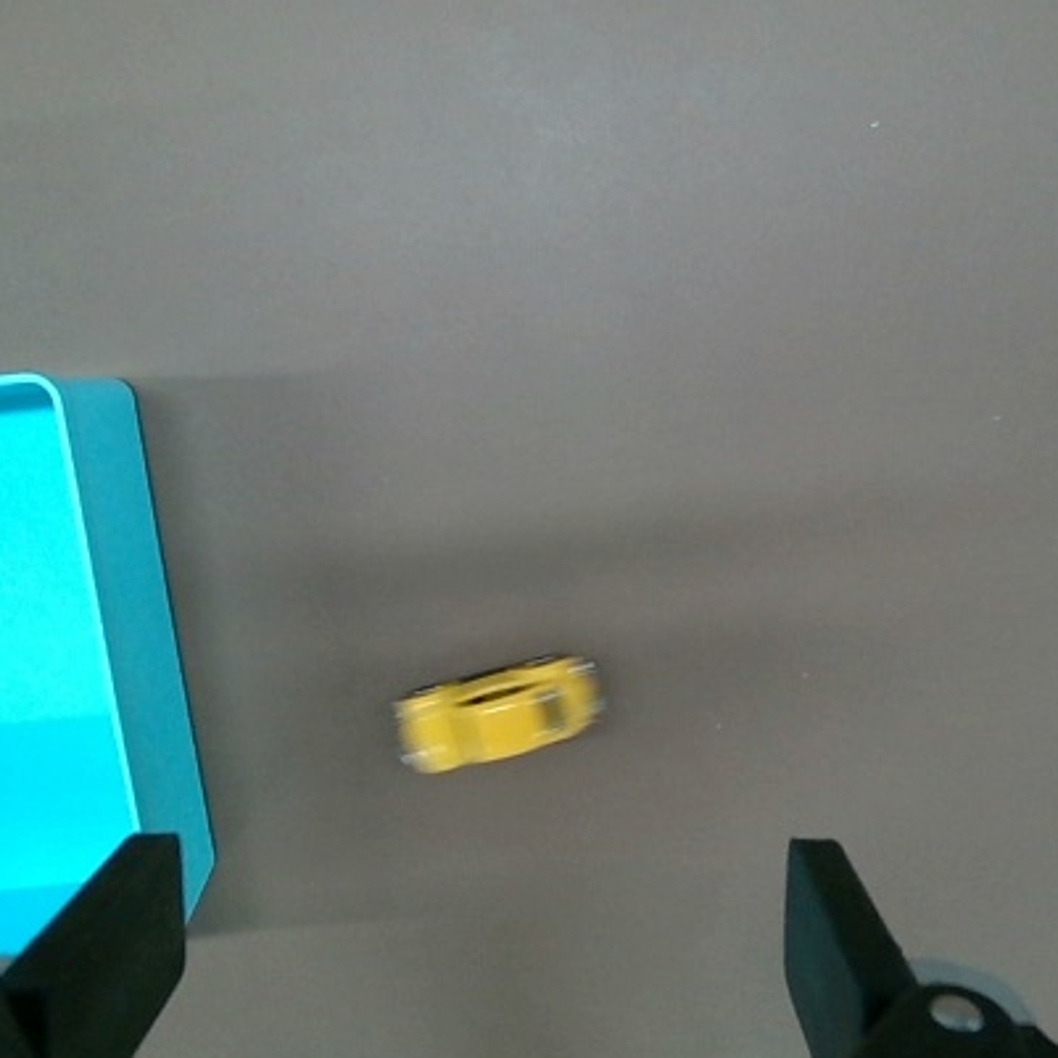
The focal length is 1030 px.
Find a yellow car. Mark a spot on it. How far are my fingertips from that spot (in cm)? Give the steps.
Where the fingertips would meet: pixel (490, 857), depth ≈ 16.4 cm
Yellow car: pixel (507, 711), depth ≈ 55.4 cm
Forward = object depth − fingertip depth = 55.4 − 16.4 = 39.0 cm
Right of the fingertips ≈ -1.5 cm
Down from the fingertips ≈ 6.8 cm
Distance = √(forward² + right² + down²) = √(39.0² + (-1.5)² + 6.8²) = 39.6 cm
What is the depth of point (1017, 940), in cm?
62.7
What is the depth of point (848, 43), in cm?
53.4
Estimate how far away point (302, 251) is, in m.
0.556
